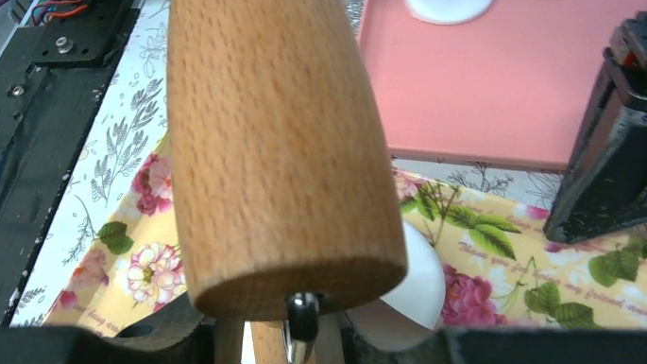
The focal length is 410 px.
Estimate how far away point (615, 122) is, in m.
0.148
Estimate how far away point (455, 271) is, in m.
0.211
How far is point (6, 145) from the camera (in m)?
0.314
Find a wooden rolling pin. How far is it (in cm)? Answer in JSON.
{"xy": [286, 209], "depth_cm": 6.1}
